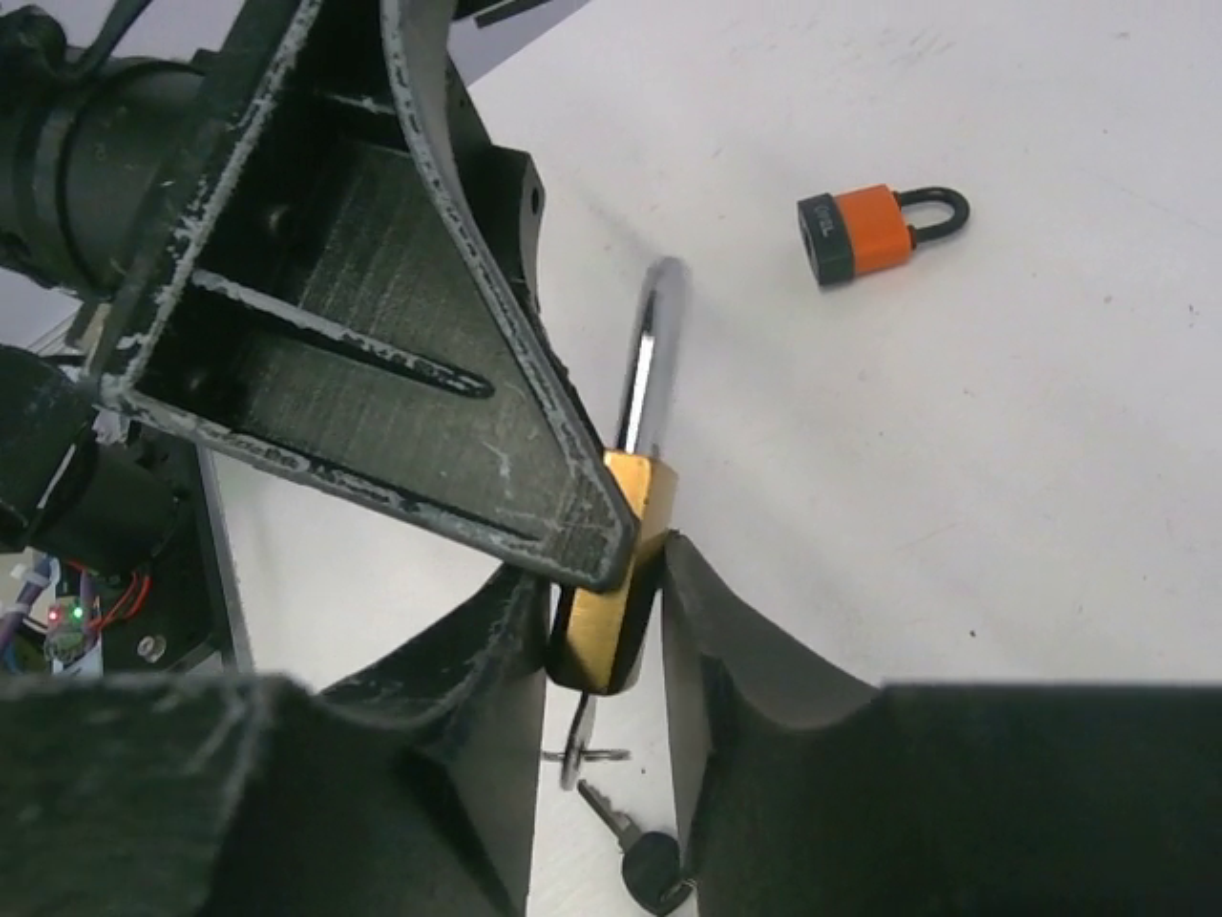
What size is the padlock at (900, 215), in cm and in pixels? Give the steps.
Actual size: about 7.6 cm
Endpoints: (807, 246), (963, 196)
Apparent size = sqrt((963 - 807)^2 + (246 - 196)^2) = 164 px
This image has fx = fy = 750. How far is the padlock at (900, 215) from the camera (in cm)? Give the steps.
Depth = focal length * actual size / apparent size = 750 * 7.6 / 164 = 34.8 cm
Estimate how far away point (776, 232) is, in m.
0.375
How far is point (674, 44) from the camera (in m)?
0.499
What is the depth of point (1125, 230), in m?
0.306
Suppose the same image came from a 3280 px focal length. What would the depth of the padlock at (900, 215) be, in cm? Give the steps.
Depth = focal length * actual size / apparent size = 3280 * 7.6 / 164 = 152.0 cm
